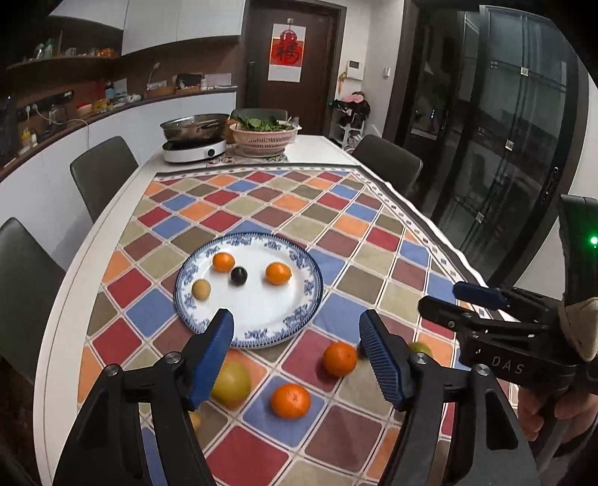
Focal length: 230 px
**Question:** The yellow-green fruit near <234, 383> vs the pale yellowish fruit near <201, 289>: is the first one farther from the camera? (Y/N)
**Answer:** N

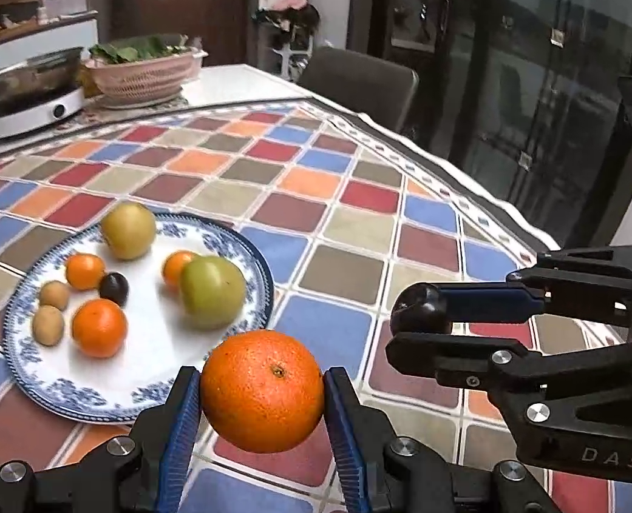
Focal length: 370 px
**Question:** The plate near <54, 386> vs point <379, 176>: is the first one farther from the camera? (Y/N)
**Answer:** N

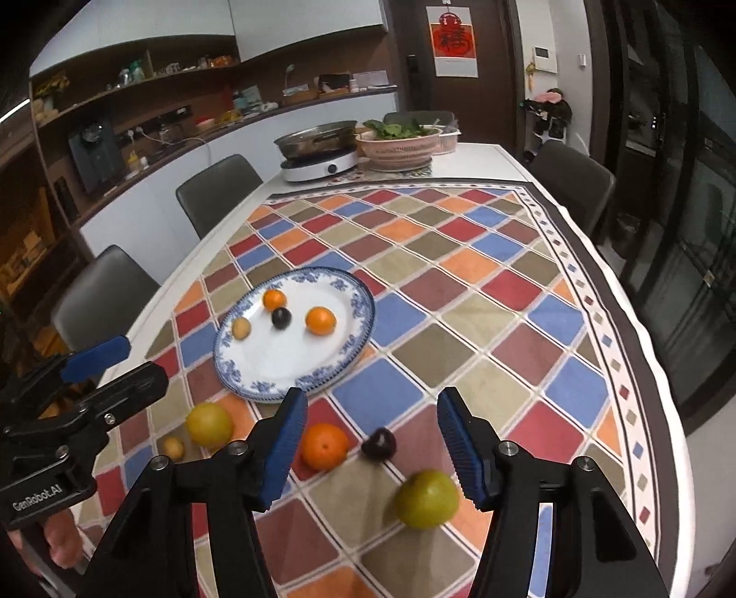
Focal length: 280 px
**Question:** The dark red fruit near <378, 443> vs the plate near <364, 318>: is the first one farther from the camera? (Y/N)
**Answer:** N

